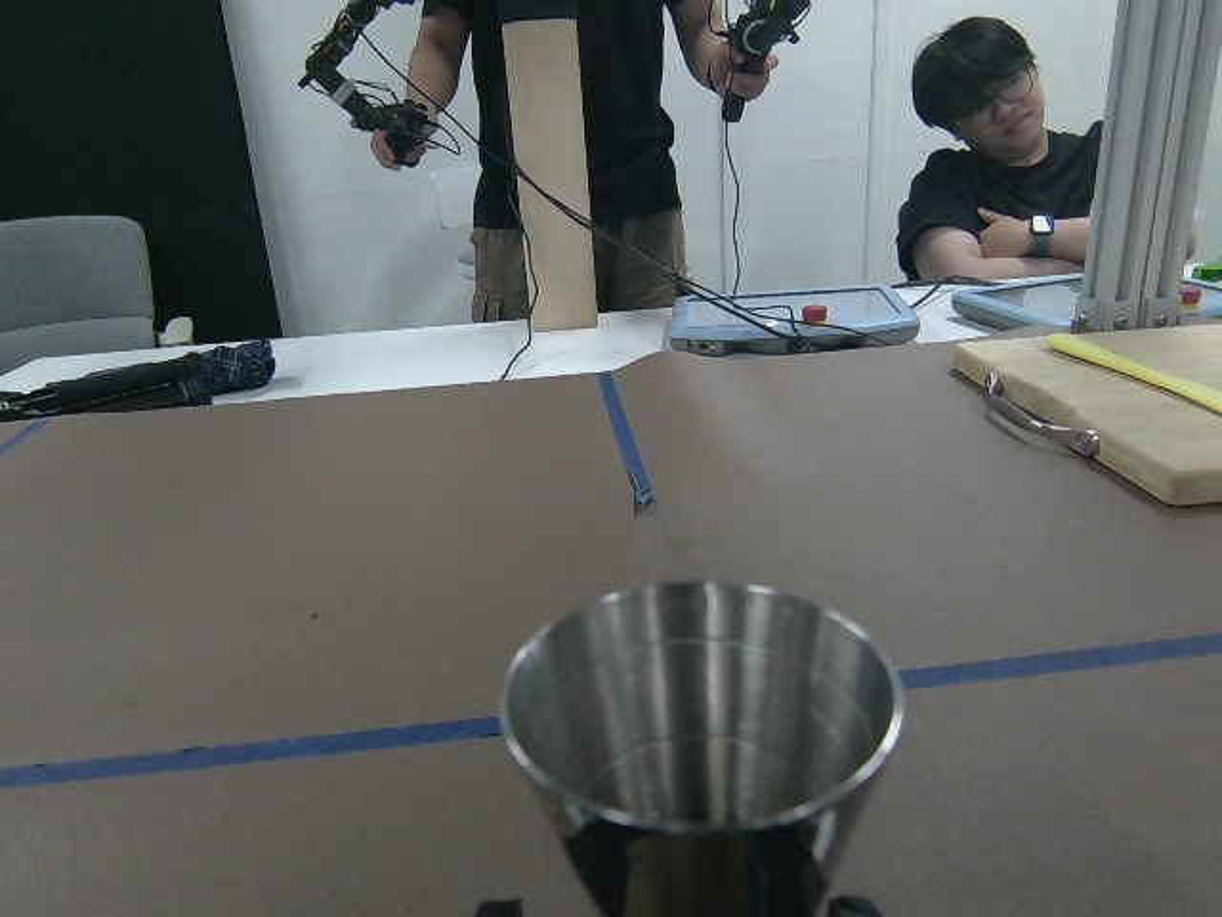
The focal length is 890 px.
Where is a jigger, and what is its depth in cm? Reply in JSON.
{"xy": [701, 730], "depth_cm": 14.3}
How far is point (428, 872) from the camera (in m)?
0.23
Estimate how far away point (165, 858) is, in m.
0.24
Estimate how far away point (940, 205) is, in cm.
165.6
